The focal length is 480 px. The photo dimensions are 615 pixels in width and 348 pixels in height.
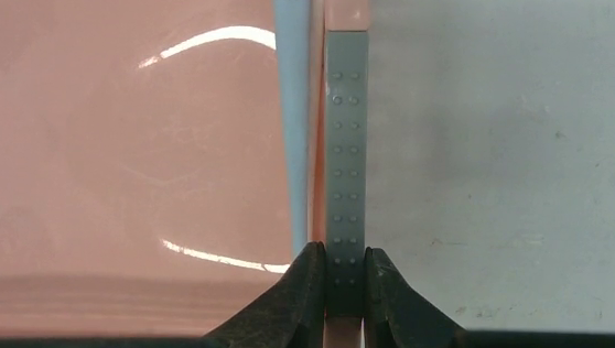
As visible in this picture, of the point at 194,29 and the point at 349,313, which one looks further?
the point at 194,29

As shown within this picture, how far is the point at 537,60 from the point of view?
0.200m

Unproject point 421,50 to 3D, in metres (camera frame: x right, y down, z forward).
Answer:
(0.049, -0.053, 0.204)

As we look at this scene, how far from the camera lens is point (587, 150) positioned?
20.6 centimetres

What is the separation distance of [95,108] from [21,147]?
0.130 feet

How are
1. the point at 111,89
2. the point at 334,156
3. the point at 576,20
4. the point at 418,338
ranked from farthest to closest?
the point at 111,89 → the point at 576,20 → the point at 334,156 → the point at 418,338

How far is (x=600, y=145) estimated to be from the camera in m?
0.205

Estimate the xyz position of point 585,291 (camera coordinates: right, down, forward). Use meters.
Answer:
(0.138, 0.058, 0.221)

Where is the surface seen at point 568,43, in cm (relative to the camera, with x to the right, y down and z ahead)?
(11.2, -5.6, 19.7)

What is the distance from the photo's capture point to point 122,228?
23.4 cm

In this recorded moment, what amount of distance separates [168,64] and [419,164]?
0.388 feet

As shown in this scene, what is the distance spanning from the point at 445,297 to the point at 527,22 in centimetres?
13.2

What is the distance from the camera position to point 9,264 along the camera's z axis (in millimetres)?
243

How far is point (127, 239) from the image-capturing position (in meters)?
0.235

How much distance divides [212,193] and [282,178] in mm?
34

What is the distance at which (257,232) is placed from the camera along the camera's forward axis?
22.9cm

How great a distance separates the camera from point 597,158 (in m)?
0.206

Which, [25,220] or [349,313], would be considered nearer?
[349,313]

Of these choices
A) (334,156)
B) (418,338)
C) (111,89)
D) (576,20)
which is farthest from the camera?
(111,89)

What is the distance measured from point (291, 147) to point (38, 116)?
0.369 ft

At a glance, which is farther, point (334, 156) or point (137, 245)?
point (137, 245)

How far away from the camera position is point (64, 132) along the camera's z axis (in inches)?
8.84

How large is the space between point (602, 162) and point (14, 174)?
0.269m
